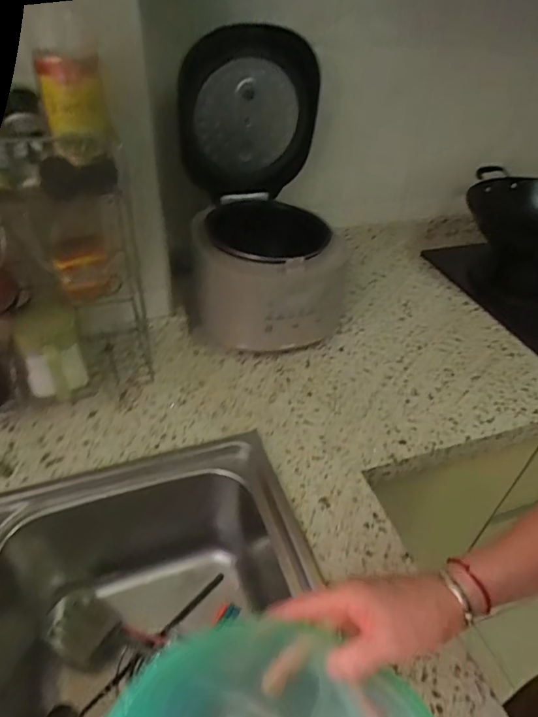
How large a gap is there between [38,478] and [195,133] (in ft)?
1.835

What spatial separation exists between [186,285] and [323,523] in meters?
0.506

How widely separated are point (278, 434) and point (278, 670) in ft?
1.056

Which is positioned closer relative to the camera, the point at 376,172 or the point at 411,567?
the point at 411,567

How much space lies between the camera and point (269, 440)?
2.117 feet

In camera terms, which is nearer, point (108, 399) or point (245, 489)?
point (245, 489)

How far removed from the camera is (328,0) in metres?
0.689

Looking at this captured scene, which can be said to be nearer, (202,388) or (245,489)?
(245,489)

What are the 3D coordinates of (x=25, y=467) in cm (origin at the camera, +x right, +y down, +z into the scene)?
(-30.4, 13.7, 58.9)

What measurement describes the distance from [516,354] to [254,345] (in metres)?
0.466

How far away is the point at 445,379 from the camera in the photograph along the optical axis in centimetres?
76.5

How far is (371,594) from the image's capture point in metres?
0.343

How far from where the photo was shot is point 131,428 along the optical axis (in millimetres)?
649

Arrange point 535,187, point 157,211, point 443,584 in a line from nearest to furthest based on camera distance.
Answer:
point 443,584 < point 157,211 < point 535,187

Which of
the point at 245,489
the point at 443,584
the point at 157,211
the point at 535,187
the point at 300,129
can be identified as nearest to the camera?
the point at 443,584

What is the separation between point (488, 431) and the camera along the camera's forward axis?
0.682 m

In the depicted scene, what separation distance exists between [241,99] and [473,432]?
61.9 cm

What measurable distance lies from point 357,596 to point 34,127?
0.544 m

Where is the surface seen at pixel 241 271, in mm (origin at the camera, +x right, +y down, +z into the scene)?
(-39, -125, 678)

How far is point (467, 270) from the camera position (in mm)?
998

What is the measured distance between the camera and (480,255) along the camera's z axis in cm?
102.6

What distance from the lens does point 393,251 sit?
1.087m

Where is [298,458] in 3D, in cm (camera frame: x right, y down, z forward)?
(3.9, 13.2, 62.5)
